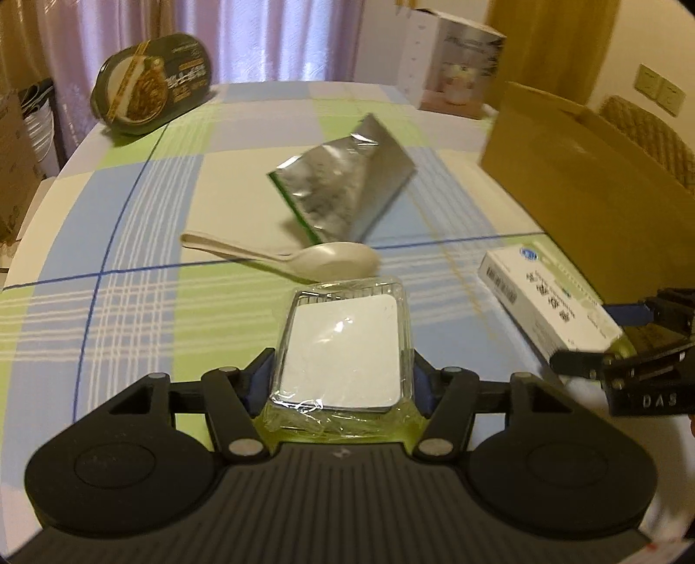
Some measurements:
- Which is at a greater distance from the camera, pixel (364, 128) or pixel (268, 16)?
- pixel (268, 16)
- Compute the depth of pixel (122, 199) in camera coordinates.
- about 26.5 centimeters
- How far does pixel (531, 53) lie from the point of view of this shot?
- about 55.8 centimeters
